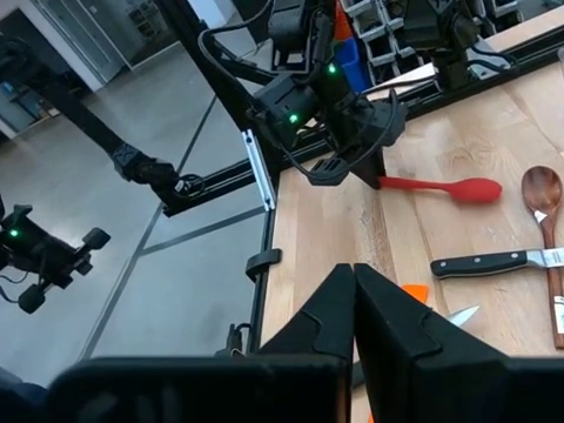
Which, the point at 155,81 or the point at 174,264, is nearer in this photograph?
the point at 174,264

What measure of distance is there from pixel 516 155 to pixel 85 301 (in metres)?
2.71

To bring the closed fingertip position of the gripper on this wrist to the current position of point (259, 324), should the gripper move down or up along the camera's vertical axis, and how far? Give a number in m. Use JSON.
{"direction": "down", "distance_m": 0.132}

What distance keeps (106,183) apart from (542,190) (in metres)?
4.24

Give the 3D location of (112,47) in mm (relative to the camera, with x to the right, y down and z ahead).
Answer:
(-2462, -2392, 5773)

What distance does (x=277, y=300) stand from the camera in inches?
20.71

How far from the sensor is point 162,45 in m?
6.00

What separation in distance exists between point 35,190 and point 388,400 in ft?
19.09

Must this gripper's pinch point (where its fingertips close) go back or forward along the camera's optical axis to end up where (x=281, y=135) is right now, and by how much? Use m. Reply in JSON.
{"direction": "forward", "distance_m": 0.358}

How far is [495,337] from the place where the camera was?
0.34 meters

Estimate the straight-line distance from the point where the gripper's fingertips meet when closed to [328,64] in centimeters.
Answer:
39.1

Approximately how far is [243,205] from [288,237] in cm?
190.5

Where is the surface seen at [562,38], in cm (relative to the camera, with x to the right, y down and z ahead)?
(47.2, -29.3, 60.4)

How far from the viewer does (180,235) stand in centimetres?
260.1

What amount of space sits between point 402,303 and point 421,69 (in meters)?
0.82

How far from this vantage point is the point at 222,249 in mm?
2247

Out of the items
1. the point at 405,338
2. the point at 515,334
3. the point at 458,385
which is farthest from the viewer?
the point at 515,334

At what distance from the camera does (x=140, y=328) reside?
6.854ft

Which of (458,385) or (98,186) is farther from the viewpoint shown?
(98,186)

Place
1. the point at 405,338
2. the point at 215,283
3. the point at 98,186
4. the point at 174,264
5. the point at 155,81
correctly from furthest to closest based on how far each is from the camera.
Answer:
1. the point at 155,81
2. the point at 98,186
3. the point at 174,264
4. the point at 215,283
5. the point at 405,338

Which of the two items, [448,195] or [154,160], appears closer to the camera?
[448,195]

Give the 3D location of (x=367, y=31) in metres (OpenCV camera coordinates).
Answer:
(0.493, -1.037, 2.162)

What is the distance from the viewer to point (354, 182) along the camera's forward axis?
629 millimetres

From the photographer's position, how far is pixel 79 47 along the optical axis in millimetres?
5621

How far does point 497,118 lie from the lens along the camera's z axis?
56.3 centimetres

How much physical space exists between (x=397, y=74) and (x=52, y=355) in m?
2.62

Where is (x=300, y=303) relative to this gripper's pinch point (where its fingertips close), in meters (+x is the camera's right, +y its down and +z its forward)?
(0.005, 0.102, 0.393)
